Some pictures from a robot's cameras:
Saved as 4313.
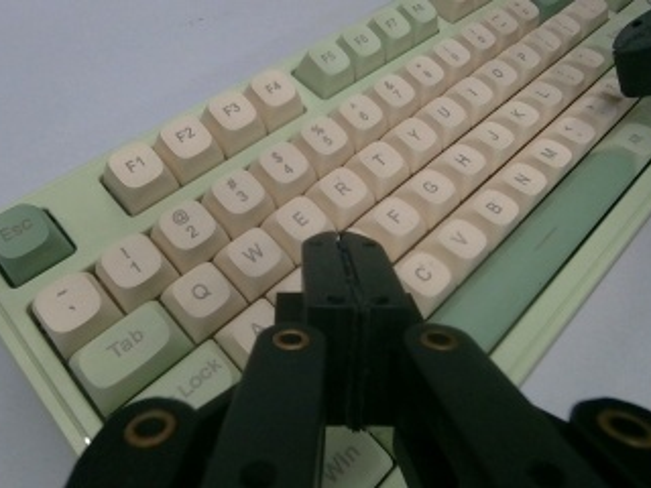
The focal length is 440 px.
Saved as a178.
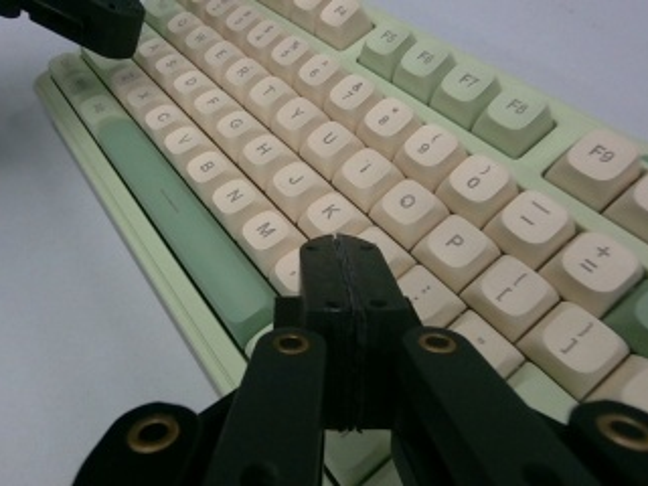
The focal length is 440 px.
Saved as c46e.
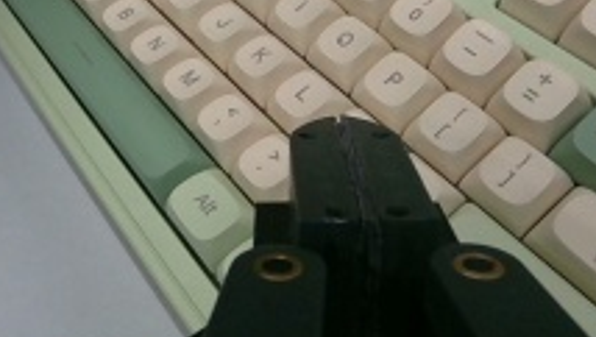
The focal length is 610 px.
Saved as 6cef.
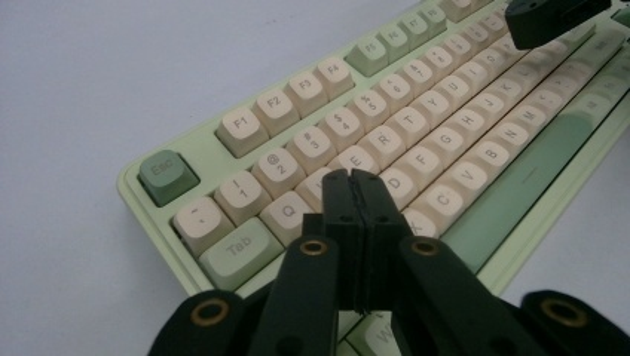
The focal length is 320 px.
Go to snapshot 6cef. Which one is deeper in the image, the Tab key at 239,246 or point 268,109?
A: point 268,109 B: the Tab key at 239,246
A

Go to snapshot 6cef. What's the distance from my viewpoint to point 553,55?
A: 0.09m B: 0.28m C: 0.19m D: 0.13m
C

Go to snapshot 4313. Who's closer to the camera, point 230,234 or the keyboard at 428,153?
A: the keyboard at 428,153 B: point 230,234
B

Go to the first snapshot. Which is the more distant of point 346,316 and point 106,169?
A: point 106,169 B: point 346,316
A

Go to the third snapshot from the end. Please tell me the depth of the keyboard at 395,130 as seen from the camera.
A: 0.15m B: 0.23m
A

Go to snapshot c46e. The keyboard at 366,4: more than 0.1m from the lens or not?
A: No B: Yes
B

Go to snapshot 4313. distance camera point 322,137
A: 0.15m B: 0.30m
A

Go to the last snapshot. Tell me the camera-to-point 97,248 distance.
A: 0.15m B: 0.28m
A

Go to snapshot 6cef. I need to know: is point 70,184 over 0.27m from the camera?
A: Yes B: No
B

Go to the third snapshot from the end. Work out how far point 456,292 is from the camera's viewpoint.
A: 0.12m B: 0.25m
A

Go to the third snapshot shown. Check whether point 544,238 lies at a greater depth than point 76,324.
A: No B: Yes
A

